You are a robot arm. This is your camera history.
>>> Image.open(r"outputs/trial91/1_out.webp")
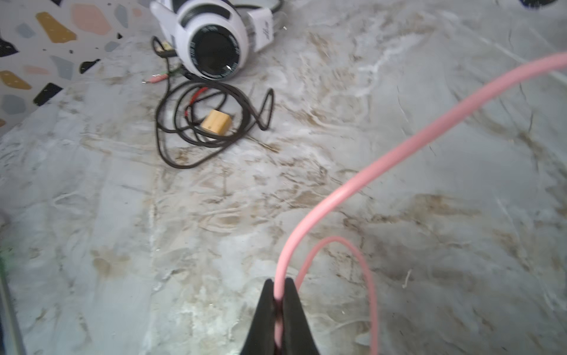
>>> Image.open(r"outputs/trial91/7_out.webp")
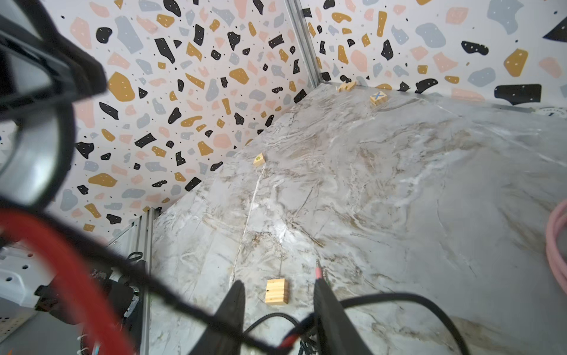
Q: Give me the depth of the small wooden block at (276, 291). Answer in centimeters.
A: 29.0
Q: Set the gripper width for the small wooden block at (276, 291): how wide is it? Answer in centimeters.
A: 3.5
